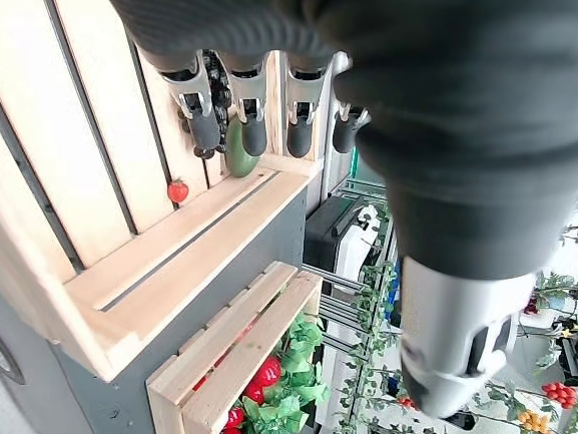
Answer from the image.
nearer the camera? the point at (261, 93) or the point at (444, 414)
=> point at (444, 414)
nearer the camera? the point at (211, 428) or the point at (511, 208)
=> point at (511, 208)
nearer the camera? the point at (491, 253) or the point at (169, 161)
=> point at (491, 253)
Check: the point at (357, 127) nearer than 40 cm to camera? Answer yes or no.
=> yes
